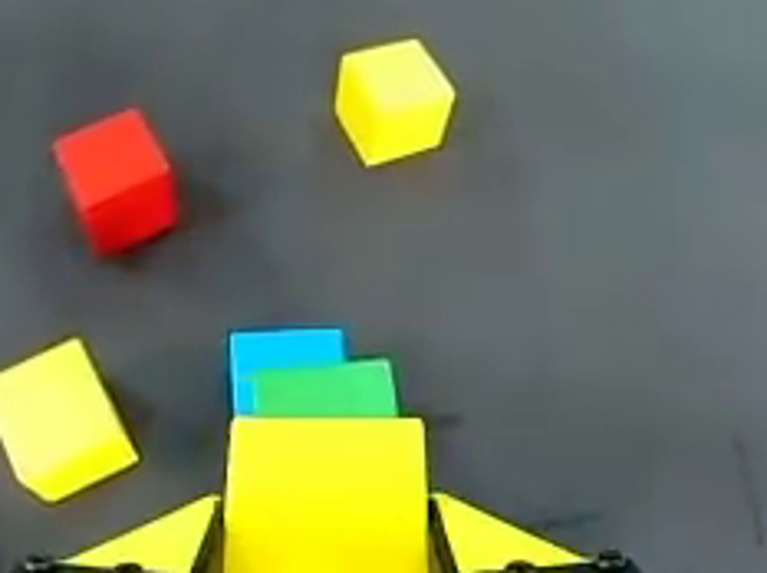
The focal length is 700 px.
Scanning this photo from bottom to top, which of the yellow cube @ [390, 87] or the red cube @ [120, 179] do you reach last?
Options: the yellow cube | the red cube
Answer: the yellow cube
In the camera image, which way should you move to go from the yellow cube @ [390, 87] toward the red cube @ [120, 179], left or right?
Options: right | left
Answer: left
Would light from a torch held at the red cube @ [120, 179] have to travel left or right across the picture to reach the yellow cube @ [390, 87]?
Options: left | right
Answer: right
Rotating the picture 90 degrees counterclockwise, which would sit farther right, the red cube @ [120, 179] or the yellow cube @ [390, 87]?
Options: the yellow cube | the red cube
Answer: the red cube
